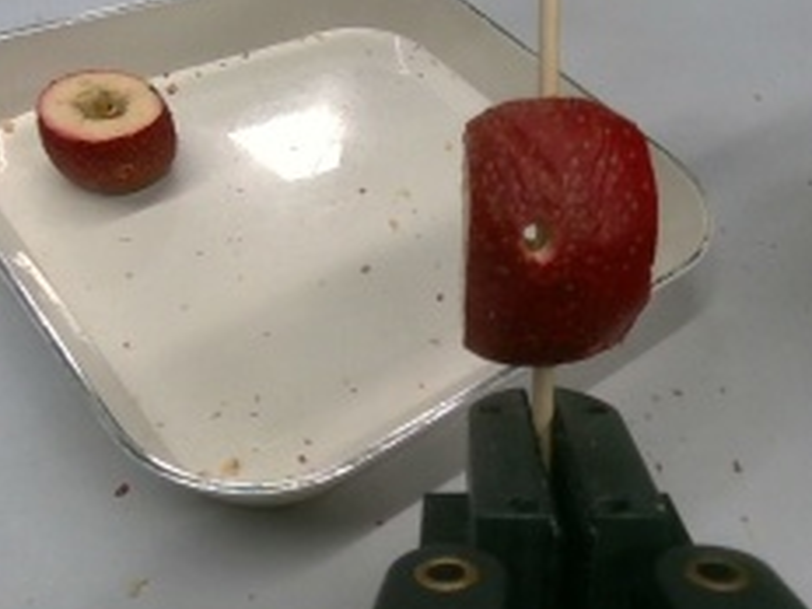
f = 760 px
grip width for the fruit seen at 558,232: 2.1 cm
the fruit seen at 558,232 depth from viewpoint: 7.9 cm
